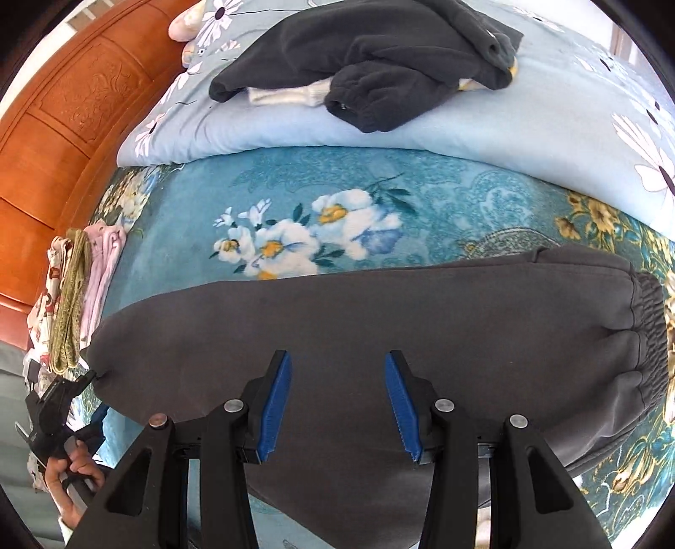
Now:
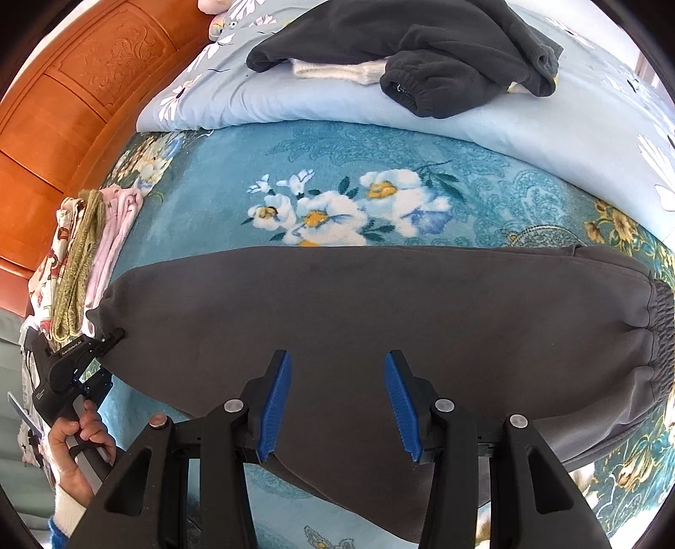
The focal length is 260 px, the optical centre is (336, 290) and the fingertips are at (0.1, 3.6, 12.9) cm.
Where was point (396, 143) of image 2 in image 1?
[348, 162]
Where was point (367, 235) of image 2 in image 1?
[318, 262]
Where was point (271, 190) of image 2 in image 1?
[234, 223]
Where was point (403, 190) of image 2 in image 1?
[354, 211]
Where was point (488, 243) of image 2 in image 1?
[442, 257]
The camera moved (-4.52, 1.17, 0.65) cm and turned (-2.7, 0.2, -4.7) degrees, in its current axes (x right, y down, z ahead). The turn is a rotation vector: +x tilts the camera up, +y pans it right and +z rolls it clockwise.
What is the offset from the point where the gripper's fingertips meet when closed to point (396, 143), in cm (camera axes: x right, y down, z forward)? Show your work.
In image 1: (348, 162)
Lens distortion: too large to triangulate
Depth ≈ 26.5 cm
Right of the camera ≈ 7.1 cm
Down from the camera ≈ -17.3 cm
Offset = (right, down, depth) - fingertips = (7.1, -17.3, 26.5) - (0.1, 3.6, 12.9) = (7.0, -20.9, 13.6) cm
Would the fingertips close on that exact spot? no
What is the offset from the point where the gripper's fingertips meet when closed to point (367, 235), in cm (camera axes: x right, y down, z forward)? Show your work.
In image 1: (318, 262)
Lens distortion: small
Without the rotation = (318, 262) rotated by (2.7, -0.2, 4.7) degrees = (320, 248)
Shift in x = 320 - 367 = -47 px
Pixels from centre = 320 - 336 = -16 px
Depth = (focal length · move right - pixels from centre · move ahead) / shift = (260 · (-4.52) - (-16) · 0.65) / (-47) = (-1175.2 - (-10.4)) / (-47) = -1164.8 / (-47) = 24.8 cm
Right of the camera = (x - centre x) · depth / focal length = (367 - 336) · 24.8 / 260 = 3.0 cm
Down from the camera = (y - centre y) · depth / focal length = (235 - 290) · 24.8 / 260 = -5.2 cm
Offset = (right, down, depth) - fingertips = (3.0, -5.2, 24.8) - (0.1, 3.6, 12.9) = (2.9, -8.8, 11.9) cm
Would the fingertips close on that exact spot? no
